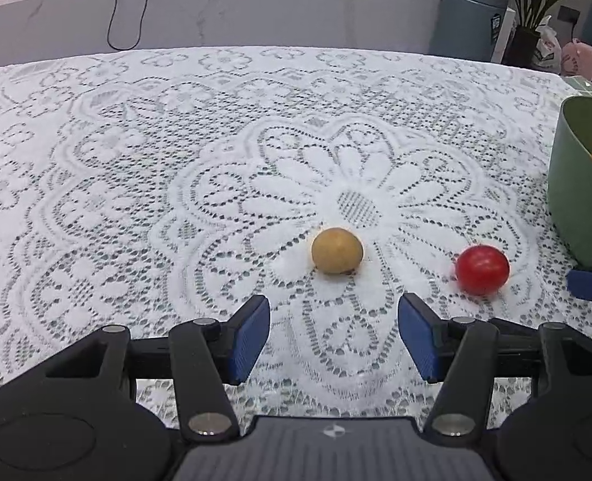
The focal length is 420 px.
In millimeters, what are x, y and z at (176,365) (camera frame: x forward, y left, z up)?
(85, 26, -27)

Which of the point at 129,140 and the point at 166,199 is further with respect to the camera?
the point at 129,140

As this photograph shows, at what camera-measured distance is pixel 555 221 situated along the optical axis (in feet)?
0.83

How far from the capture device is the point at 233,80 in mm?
390

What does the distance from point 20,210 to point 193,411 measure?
25.0cm

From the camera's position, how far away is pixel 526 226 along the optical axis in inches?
10.66

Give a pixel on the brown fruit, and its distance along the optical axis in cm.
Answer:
(337, 251), 21.8 cm

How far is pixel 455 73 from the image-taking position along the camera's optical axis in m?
0.47

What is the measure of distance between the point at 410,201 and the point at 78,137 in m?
0.27

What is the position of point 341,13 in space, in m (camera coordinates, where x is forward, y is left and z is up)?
(1.366, -0.158, 0.839)

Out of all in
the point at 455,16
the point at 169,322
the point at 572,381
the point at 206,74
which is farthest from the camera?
the point at 455,16

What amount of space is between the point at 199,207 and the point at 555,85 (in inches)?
21.34

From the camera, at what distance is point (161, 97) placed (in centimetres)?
36.0

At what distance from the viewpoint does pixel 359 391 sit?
0.18 metres

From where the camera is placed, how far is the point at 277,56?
0.44 metres

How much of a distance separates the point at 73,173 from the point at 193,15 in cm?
127.0

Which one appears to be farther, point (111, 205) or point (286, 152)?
point (286, 152)

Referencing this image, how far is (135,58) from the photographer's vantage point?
0.42 m
